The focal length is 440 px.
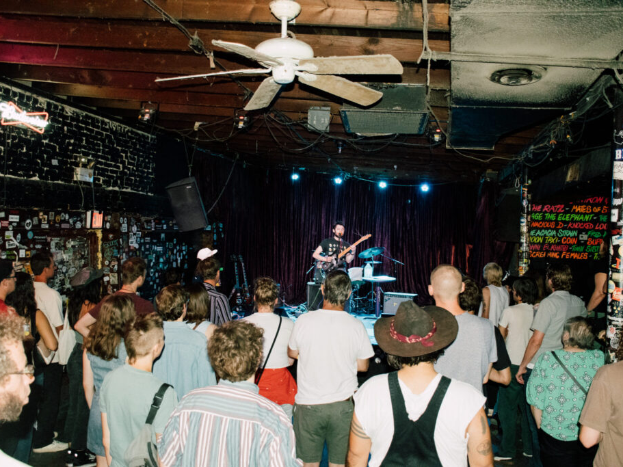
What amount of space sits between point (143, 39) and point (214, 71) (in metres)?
0.77

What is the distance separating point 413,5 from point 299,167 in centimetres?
723

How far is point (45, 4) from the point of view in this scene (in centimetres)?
329

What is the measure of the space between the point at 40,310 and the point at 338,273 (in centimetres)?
248

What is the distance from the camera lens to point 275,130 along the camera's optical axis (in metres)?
6.67

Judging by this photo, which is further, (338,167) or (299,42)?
(338,167)

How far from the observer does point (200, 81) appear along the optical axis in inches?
185

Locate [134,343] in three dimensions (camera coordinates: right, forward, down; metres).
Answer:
(-0.89, 2.18, 0.55)

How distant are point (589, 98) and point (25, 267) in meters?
5.81

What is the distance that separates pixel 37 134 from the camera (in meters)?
5.10

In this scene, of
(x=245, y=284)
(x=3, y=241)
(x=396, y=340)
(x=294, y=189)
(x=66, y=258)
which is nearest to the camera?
(x=396, y=340)

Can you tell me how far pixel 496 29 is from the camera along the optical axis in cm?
255

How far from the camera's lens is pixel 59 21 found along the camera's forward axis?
3701 millimetres

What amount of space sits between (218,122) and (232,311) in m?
4.37

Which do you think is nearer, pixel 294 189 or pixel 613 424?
pixel 613 424

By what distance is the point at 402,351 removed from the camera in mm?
1731

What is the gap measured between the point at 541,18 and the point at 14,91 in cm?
513

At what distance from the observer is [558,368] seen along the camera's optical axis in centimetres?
261

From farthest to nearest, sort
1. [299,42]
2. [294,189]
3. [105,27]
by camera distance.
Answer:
[294,189], [105,27], [299,42]

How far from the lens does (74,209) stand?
5.61 m

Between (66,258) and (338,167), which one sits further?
(338,167)

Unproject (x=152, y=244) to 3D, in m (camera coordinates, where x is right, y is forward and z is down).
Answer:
(-2.65, 7.26, 0.18)

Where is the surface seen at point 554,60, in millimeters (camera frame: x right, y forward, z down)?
(1595, 2863, -1134)
